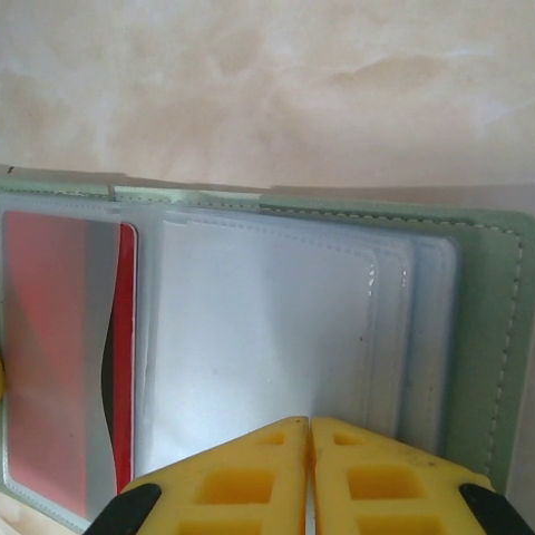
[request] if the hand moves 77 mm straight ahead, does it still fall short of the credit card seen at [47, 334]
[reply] Nope
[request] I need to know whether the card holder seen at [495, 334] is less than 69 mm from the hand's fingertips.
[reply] Yep
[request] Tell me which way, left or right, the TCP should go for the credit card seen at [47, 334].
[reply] Relative to the gripper, the credit card seen at [47, 334] is on the left.
